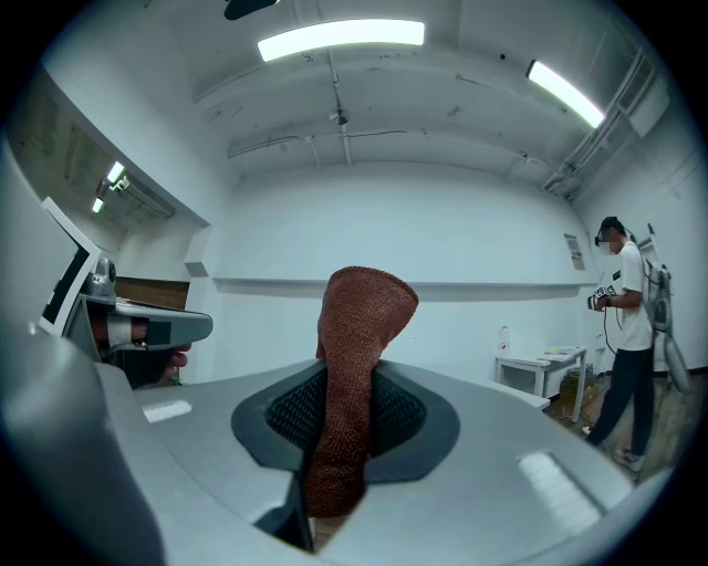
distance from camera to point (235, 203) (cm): 189.1
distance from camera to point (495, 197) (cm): 154.7
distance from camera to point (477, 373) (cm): 122.7
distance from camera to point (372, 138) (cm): 154.5
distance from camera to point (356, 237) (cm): 154.9
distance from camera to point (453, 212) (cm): 153.2
